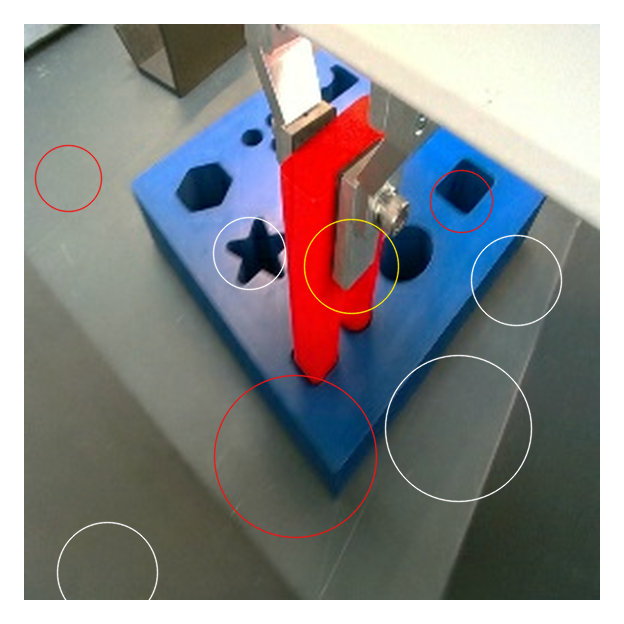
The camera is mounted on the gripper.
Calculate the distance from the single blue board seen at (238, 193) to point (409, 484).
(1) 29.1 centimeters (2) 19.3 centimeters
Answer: (2)
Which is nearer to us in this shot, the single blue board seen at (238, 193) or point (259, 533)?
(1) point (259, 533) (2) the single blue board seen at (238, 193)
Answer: (1)
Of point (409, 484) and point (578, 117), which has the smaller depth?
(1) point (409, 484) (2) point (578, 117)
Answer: (2)
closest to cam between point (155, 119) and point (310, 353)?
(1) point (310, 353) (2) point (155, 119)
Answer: (1)
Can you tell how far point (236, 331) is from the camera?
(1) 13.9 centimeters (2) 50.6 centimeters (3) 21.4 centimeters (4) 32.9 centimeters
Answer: (3)
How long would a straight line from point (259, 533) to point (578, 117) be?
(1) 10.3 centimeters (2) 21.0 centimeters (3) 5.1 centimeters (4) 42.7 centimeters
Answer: (2)
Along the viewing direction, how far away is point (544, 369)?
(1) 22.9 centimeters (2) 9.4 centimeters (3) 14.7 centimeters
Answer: (1)
